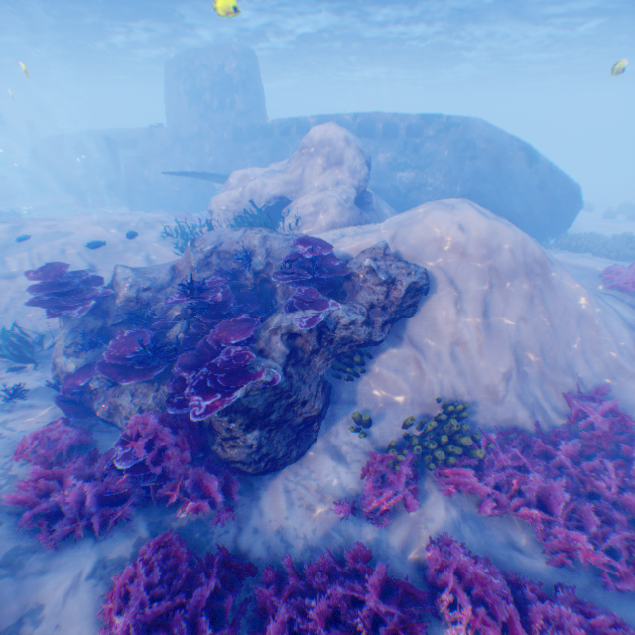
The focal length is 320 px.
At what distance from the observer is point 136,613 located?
3.60 metres

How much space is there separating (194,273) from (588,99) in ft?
308

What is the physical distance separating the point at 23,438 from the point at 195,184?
21392 mm

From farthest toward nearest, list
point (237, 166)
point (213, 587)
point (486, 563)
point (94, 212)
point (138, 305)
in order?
point (94, 212) > point (237, 166) > point (138, 305) > point (486, 563) > point (213, 587)

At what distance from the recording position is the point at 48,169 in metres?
32.4

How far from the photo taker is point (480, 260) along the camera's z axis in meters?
7.15

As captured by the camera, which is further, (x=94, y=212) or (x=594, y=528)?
(x=94, y=212)

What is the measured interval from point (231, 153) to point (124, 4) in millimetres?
10678

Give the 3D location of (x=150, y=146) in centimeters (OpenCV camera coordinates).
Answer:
(-1341, -1373, 2547)

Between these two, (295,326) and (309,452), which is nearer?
(295,326)

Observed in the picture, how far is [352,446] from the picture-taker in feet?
21.6

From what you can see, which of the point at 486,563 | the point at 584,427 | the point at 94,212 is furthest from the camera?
the point at 94,212

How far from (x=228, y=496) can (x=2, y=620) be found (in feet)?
9.29

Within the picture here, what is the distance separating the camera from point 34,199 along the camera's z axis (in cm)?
3067

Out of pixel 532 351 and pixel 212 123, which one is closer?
pixel 532 351

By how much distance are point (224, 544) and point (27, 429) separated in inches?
201

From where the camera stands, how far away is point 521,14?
68.8 ft

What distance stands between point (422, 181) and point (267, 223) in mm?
9501

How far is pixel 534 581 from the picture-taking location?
473cm

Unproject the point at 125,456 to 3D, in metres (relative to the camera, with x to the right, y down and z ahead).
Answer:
(-2.99, 2.17, 4.95)

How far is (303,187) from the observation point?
12469mm

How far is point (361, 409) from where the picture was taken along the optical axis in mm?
7051

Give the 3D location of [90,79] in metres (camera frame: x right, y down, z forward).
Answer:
(-34.41, -36.07, 48.19)
